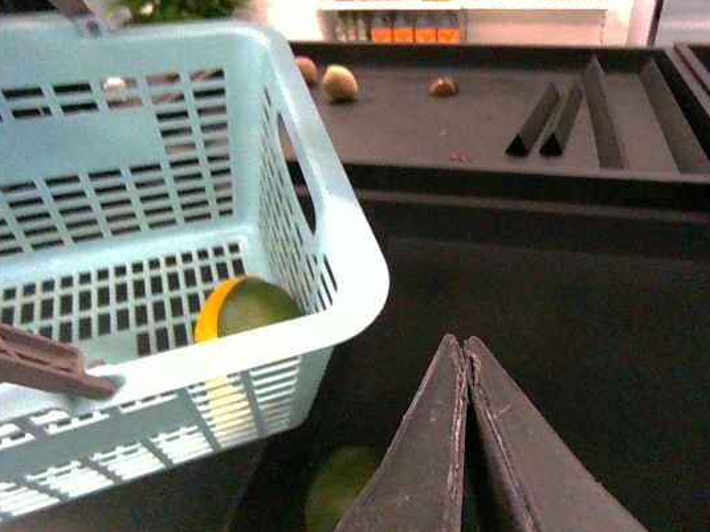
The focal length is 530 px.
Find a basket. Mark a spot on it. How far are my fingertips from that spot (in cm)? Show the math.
Where the fingertips would meet: at (459, 354), depth ≈ 10.0 cm
Basket: at (145, 187), depth ≈ 45.3 cm
Forward = object depth − fingertip depth = 45.3 − 10.0 = 35.3 cm
Right of the fingertips ≈ -24.3 cm
Down from the fingertips ≈ -6.5 cm
Distance = √(forward² + right² + down²) = √(35.3² + (-24.3)² + (-6.5)²) = 43.3 cm
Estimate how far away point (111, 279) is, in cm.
45.2
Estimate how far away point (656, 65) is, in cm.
129.3
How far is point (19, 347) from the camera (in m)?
0.179
